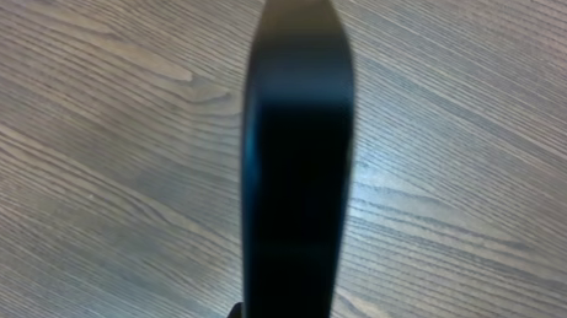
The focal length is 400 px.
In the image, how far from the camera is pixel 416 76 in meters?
0.40

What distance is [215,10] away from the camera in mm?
382

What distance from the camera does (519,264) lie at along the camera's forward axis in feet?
1.31

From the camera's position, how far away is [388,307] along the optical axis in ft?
1.26

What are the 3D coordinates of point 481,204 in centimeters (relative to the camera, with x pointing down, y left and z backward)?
(4.5, -19.4, -40.0)

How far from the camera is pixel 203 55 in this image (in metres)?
0.38

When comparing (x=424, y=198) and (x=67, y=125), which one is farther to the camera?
(x=424, y=198)

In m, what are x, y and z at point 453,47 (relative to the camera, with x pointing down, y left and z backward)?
(-0.109, -0.165, -0.405)

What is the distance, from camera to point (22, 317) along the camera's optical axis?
0.35 m

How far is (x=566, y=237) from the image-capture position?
0.41 metres

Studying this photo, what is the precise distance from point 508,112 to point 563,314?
0.21m

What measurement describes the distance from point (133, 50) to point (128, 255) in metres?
0.19

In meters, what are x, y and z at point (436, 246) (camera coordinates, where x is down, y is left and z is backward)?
(0.086, -0.148, -0.393)

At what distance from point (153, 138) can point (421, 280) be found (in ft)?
0.96

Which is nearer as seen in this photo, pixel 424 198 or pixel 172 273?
pixel 172 273

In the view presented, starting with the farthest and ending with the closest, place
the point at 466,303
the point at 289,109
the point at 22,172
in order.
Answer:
the point at 466,303
the point at 22,172
the point at 289,109

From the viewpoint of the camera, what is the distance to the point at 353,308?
0.38 meters

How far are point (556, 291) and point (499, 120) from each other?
0.18m

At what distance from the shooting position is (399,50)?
0.40 metres

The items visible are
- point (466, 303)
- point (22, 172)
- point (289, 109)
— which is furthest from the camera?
point (466, 303)

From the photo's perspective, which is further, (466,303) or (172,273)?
(466,303)

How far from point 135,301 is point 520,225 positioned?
1.252ft

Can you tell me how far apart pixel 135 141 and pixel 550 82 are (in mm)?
409
